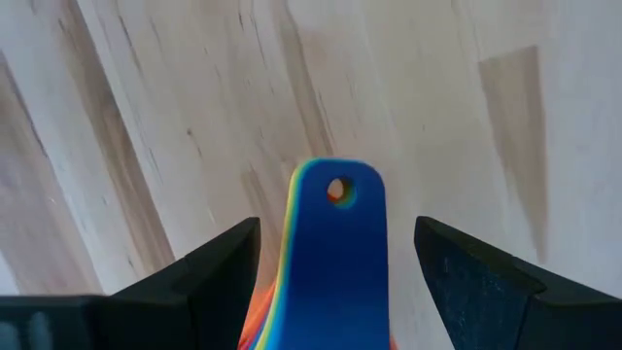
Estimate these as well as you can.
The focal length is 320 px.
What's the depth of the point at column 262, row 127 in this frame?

about 6.4 in

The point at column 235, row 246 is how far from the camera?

about 3.2 in

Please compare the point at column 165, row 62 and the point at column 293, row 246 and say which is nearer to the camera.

the point at column 293, row 246

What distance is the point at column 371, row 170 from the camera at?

about 4.2 in

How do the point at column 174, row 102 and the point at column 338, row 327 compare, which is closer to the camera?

the point at column 338, row 327

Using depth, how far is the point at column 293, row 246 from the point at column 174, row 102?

about 4.2 in

